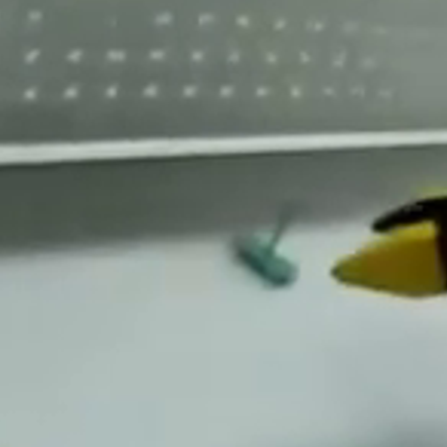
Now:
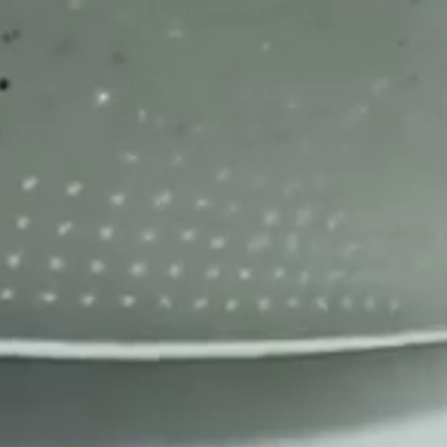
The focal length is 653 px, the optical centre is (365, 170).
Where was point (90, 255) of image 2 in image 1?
[220, 47]
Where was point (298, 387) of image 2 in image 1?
[417, 174]
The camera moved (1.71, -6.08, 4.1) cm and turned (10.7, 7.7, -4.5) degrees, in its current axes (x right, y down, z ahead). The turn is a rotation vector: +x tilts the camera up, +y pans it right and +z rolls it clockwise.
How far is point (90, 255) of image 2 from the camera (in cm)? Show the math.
Same point in image 1: (220, 47)
Lens distortion: too large to triangulate
Estimated depth ≈ 34.9 cm
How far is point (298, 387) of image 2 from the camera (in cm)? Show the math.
Same point in image 1: (417, 174)
Lens distortion: too large to triangulate
Estimated depth ≈ 46.2 cm
